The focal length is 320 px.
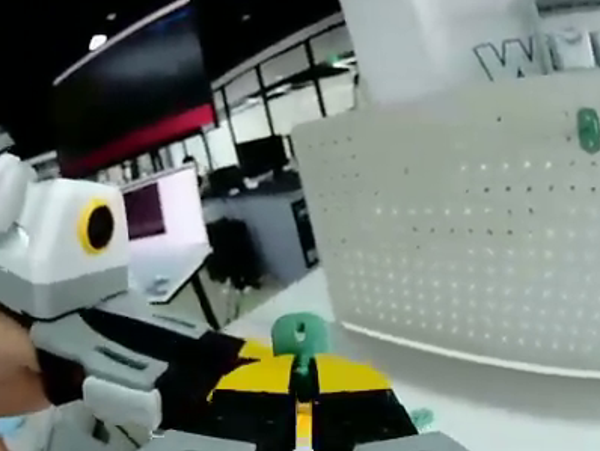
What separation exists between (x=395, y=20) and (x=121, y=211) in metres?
2.912

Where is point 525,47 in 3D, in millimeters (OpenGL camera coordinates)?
(1819, 1399, -1794)

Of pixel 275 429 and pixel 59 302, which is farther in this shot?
pixel 59 302

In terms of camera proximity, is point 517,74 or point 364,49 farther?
point 364,49

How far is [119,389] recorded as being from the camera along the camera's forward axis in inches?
3.75

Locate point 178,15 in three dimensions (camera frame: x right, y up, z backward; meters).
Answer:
(-0.292, 0.494, -0.601)

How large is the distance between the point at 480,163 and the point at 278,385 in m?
0.325

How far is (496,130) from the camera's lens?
11.11 inches

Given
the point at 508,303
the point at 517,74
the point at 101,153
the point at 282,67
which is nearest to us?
the point at 508,303

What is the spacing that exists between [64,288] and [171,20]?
0.744 m

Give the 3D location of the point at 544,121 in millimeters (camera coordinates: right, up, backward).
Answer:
(247, 101, -239)

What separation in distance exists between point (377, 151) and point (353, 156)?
0.041 m

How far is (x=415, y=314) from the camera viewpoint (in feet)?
1.475

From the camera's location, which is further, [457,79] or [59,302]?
[457,79]

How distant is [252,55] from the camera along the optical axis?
4.309 metres

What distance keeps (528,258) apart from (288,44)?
4.472 meters

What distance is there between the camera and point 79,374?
9.8 cm

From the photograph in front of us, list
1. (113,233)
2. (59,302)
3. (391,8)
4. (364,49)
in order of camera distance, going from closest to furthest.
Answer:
1. (59,302)
2. (113,233)
3. (391,8)
4. (364,49)

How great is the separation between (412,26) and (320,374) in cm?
287.7

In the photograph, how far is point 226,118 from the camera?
5.252 m

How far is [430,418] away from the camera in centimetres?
32.1

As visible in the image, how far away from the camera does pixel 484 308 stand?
14.23 inches

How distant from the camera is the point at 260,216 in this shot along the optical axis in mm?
2705
